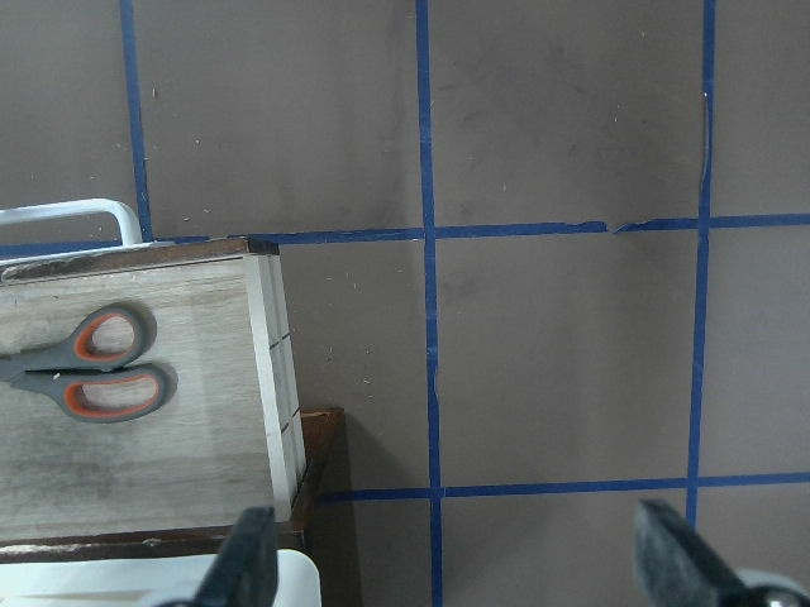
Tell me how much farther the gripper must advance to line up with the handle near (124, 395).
About 23.5 cm.
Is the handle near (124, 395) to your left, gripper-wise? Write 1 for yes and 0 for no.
1
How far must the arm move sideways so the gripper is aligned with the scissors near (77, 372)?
23.6 cm left.
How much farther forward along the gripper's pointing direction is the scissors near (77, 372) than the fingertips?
About 23.1 cm.
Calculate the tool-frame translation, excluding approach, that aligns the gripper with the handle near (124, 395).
20.6 cm left, 2.8 cm down.
